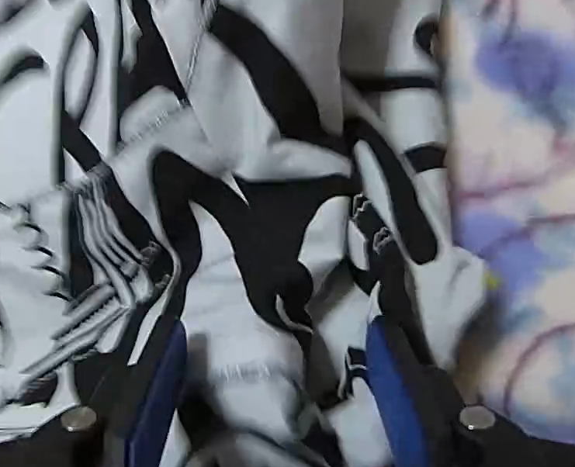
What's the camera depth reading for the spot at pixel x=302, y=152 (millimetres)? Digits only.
154
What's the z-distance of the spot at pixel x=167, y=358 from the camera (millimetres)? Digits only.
104
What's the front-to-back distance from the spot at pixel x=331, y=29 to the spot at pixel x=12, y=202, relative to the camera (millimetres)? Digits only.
50
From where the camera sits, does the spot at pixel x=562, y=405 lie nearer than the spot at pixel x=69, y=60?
yes
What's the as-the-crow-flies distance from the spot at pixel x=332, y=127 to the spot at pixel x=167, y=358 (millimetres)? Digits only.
94
